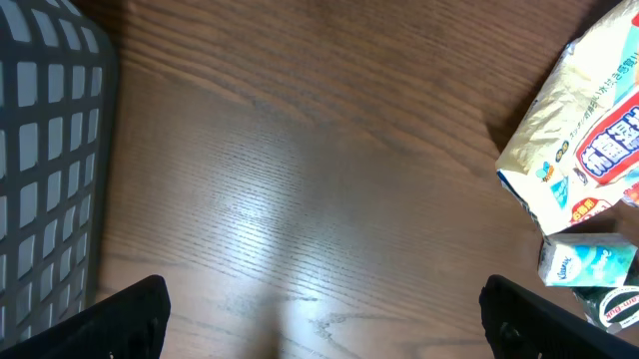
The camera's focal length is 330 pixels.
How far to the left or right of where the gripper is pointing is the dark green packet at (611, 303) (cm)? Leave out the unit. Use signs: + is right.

+31.2

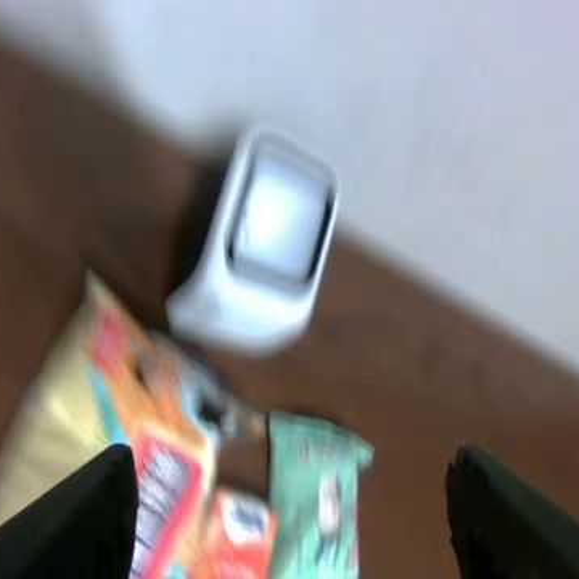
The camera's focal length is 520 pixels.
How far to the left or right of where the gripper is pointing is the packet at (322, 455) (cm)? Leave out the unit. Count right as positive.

+2.4

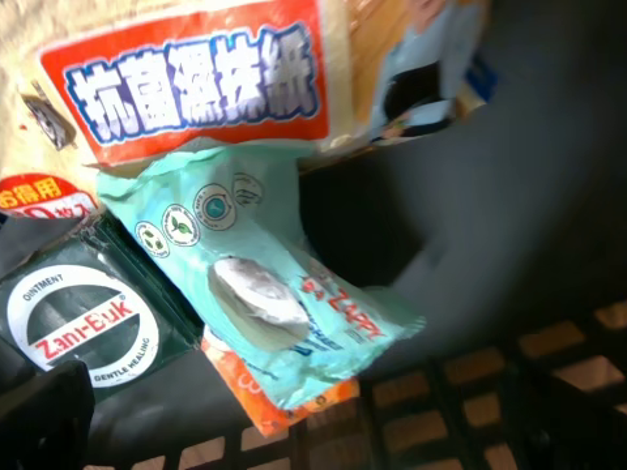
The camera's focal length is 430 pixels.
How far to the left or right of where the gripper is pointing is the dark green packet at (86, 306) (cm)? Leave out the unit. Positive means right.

-7.5

